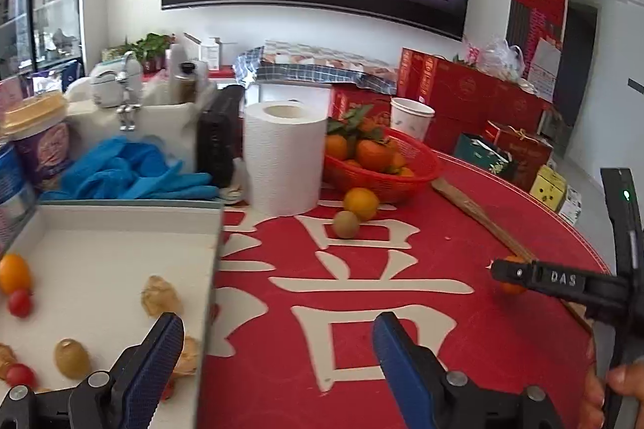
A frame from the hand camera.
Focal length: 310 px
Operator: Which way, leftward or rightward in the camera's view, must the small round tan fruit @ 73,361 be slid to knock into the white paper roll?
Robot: Rightward.
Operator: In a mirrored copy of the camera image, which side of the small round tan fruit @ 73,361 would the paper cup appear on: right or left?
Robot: Left.
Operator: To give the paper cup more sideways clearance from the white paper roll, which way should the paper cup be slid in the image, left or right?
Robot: Right.
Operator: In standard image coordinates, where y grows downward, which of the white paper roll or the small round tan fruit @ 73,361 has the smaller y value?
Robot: The white paper roll.
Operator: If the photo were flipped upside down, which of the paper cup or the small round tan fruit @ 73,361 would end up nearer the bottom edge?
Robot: The paper cup.
